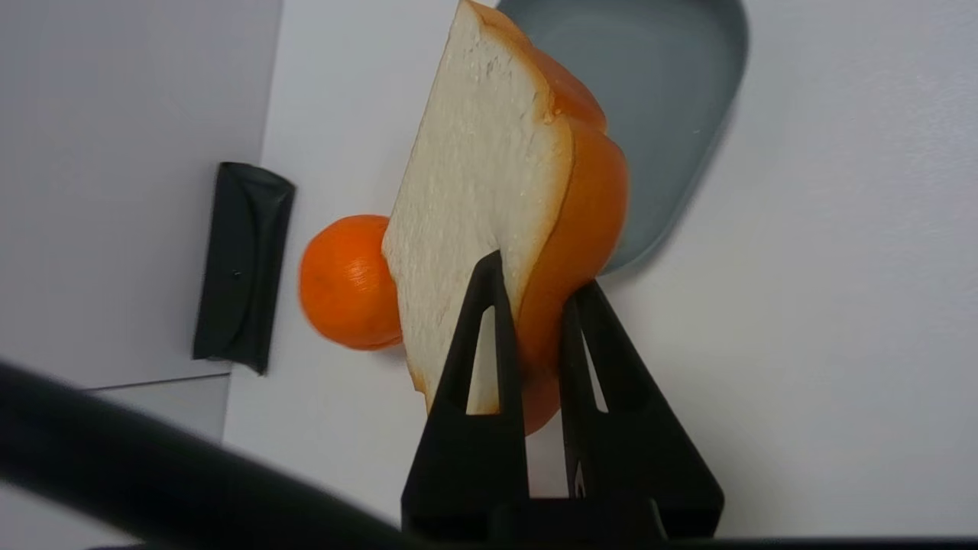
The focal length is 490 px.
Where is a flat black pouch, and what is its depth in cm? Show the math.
Pixel: (241, 268)
Endpoints: (227, 360), (258, 167)
Size in pixels = √((258 − 227)² + (360 − 167)²) = 195 px
Real size ≈ 16.7 cm
Depth = focal length × real size ÷ size in pixels = 490 × 16.7 ÷ 195 = 42.0 cm
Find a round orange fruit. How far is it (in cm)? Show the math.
Pixel: (344, 283)
Endpoints: (339, 219), (353, 349)
Size in pixels = √((353 − 339)² + (349 − 219)²) = 131 px
Real size ≈ 6.8 cm
Depth = focal length × real size ÷ size in pixels = 490 × 6.8 ÷ 131 = 25.4 cm
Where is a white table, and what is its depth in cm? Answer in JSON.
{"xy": [840, 268], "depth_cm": 17.4}
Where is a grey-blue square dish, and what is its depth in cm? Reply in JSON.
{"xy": [672, 92], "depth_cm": 21.2}
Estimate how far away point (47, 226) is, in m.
0.342
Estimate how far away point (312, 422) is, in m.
0.376
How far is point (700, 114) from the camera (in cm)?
20.5
